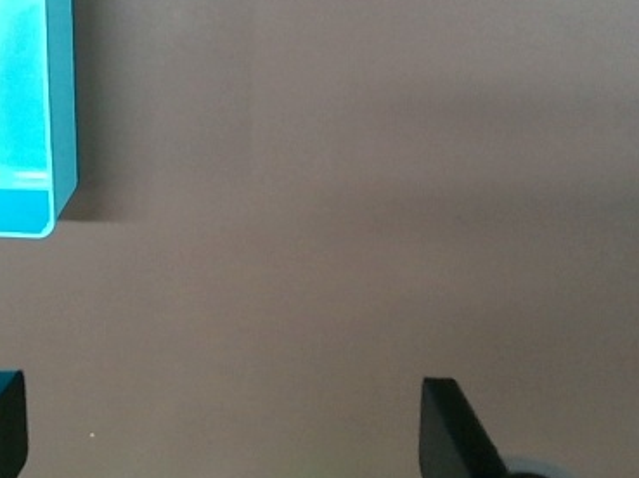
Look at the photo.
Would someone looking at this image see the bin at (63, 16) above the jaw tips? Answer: yes
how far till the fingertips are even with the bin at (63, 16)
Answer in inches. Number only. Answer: 15.6
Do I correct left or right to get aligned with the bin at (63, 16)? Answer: left
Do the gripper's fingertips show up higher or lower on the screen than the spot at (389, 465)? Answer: higher
